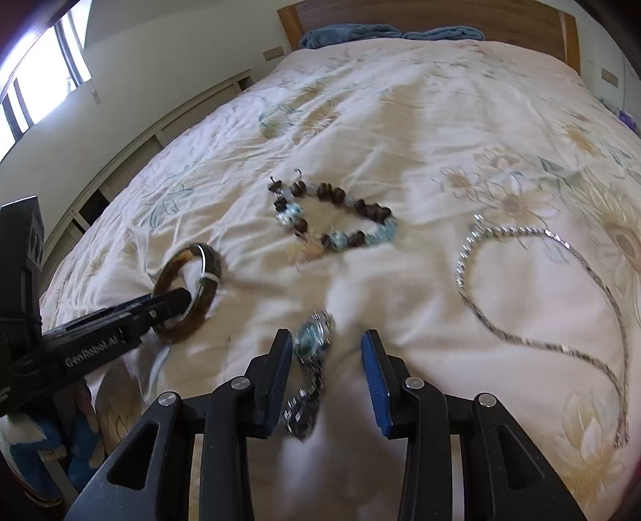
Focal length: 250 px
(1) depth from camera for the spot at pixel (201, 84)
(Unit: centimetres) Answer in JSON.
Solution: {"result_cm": 110.1}
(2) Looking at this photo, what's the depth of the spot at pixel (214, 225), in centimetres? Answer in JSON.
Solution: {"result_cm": 18.3}
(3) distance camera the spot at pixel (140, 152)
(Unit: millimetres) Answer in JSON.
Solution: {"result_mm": 949}
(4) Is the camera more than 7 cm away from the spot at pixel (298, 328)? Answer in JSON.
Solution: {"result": true}
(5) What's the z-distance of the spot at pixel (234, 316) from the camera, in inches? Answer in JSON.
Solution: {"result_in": 5.3}
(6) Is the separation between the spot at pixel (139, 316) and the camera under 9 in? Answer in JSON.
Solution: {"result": true}
